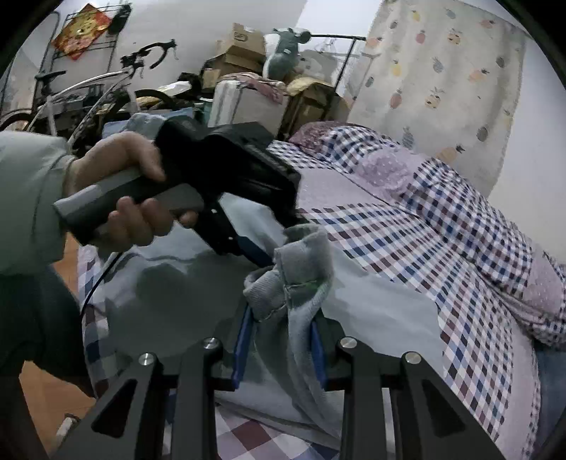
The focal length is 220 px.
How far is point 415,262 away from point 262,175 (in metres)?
0.48

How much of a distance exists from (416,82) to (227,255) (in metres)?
1.53

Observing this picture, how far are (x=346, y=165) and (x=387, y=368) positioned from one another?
36.25 inches

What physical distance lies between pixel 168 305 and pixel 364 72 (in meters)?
1.76

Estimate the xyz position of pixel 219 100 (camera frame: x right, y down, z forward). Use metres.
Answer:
(-0.387, -0.916, 1.124)

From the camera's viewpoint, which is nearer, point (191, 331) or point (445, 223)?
point (191, 331)

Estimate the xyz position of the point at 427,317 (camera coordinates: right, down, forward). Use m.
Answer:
(0.217, 0.108, 0.248)

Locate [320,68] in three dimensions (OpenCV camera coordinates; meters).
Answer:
(0.328, -1.395, 1.281)

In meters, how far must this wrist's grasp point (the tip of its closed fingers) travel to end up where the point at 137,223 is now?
0.12

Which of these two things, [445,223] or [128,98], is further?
[128,98]

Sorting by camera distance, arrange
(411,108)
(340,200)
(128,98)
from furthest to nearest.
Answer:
(411,108)
(128,98)
(340,200)

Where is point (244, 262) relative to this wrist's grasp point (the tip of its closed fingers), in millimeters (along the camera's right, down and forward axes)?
(-42, -15, 118)

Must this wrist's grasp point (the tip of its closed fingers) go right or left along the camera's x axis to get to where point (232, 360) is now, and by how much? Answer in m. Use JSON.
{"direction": "left", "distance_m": 0.019}

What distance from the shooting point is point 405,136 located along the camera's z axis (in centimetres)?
107.0

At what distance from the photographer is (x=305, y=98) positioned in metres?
1.22

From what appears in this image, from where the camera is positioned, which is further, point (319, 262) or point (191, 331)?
point (191, 331)

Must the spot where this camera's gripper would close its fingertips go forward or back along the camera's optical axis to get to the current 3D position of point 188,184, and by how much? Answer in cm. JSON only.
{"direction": "forward", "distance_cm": 3.5}

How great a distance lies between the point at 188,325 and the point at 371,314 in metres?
0.21

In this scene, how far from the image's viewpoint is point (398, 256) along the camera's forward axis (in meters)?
0.46

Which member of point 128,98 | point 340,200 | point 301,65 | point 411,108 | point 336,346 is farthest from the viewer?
point 301,65

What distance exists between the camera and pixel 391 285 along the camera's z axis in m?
0.29

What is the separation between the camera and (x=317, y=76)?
1.29 metres

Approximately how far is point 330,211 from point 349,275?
0.885ft

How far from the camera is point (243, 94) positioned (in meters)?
1.01

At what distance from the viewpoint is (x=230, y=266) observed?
240mm

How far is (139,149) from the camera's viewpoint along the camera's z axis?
0.423 ft

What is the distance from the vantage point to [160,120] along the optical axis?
0.34 meters
